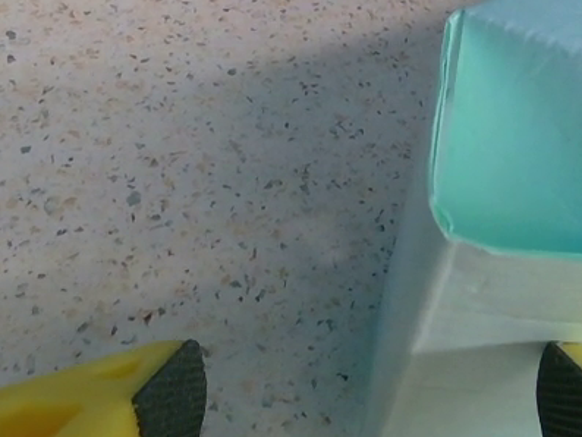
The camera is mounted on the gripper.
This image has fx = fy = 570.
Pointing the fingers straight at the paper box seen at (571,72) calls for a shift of 30 millimeters to the right and 46 millimeters up.
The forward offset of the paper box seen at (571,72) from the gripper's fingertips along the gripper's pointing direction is 15 millimeters.
